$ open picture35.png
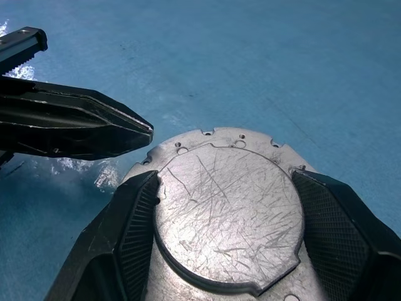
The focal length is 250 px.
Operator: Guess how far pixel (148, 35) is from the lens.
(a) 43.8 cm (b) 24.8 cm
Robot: (b)
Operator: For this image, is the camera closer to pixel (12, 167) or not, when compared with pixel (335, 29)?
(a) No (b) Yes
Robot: (b)
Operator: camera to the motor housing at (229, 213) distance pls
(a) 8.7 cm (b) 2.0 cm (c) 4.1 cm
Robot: (a)
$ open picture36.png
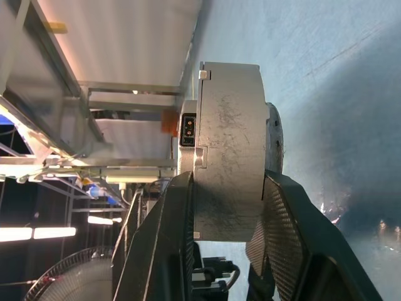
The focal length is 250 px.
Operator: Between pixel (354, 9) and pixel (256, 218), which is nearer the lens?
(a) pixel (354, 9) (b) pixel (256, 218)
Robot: (b)
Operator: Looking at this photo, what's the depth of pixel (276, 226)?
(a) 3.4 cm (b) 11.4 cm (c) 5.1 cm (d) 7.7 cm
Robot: (d)
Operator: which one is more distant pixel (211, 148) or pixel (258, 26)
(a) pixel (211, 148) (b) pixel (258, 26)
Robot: (b)
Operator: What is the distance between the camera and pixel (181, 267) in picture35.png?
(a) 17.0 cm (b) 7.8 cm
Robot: (b)
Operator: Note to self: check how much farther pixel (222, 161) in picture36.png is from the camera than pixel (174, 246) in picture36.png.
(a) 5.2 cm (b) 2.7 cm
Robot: (b)
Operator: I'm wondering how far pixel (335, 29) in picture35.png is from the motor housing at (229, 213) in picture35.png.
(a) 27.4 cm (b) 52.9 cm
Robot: (a)
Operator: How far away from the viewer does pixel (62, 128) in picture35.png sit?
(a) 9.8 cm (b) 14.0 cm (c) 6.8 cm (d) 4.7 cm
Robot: (a)
